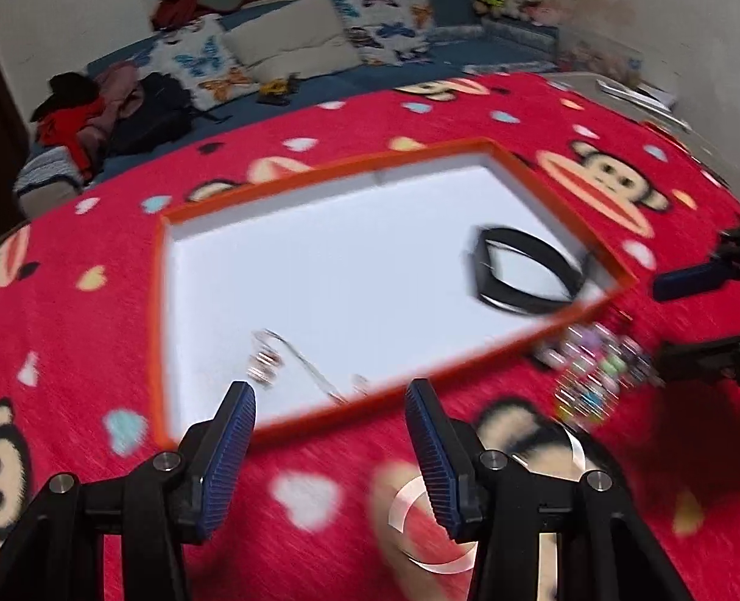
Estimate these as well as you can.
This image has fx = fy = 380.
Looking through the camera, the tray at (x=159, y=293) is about 21.2 centimetres away.
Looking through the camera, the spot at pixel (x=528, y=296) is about 21.7 centimetres away.
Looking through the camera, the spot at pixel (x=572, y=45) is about 141.2 centimetres away.
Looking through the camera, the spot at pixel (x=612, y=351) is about 20.5 centimetres away.
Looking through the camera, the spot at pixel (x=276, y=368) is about 20.7 centimetres away.
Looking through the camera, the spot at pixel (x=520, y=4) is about 154.0 centimetres away.
